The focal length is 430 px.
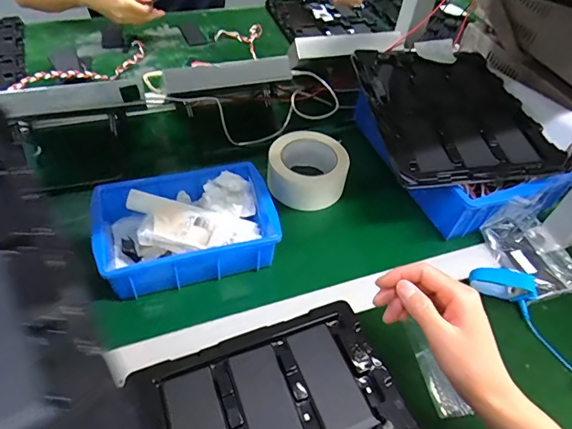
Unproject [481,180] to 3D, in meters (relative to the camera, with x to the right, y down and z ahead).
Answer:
(0.236, -0.041, 0.520)

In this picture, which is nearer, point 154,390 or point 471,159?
point 154,390

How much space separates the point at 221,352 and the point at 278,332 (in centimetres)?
5.6

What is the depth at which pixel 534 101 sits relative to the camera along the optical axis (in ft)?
1.978

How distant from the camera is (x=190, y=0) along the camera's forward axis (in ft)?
3.157

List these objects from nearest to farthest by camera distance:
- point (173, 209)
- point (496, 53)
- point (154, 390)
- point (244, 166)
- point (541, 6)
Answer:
1. point (154, 390)
2. point (173, 209)
3. point (244, 166)
4. point (541, 6)
5. point (496, 53)

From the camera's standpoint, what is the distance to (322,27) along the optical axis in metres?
0.933

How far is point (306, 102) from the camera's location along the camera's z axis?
0.744 m

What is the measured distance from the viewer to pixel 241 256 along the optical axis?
0.486m

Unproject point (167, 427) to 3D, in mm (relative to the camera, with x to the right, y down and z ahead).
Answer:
(-96, 172, 346)

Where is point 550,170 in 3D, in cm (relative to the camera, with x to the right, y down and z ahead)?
(32.2, -5.3, 52.2)

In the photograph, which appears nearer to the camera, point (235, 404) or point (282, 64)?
point (235, 404)

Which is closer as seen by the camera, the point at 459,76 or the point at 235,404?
the point at 235,404

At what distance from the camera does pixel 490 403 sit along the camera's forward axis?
345 millimetres

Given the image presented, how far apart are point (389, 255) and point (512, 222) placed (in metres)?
0.168

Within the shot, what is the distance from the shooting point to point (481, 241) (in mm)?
573

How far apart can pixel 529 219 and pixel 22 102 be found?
26.98 inches

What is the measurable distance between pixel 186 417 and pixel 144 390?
4.3 cm

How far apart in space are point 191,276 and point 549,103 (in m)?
0.532

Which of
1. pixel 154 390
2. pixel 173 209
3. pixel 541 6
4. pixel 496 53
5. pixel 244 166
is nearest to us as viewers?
pixel 154 390

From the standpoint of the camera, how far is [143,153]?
66.0 centimetres

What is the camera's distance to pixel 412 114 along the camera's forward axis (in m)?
0.585

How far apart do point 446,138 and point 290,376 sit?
1.178ft
